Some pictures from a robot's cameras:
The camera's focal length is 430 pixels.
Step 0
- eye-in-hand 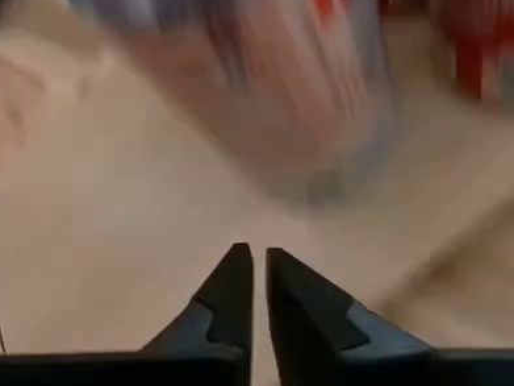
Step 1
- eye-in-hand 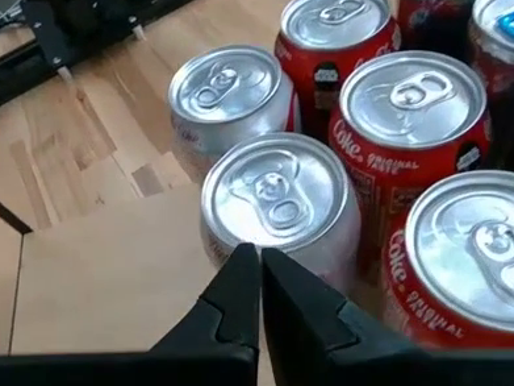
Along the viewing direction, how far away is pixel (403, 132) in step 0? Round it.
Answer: 16 centimetres, roughly.
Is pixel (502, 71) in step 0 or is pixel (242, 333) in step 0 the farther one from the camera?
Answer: The more distant is pixel (502, 71) in step 0.
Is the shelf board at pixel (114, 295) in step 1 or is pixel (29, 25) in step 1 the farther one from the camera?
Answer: Pixel (29, 25) in step 1, I'd say.
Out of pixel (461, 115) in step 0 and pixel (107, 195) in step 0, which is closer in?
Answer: Going with pixel (461, 115) in step 0.
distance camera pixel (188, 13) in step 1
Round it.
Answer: It's 55 centimetres away.
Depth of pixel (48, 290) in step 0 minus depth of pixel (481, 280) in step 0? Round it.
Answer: Approximately 3 centimetres.
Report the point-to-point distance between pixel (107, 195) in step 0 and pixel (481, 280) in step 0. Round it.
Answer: Straight line: 17 centimetres.
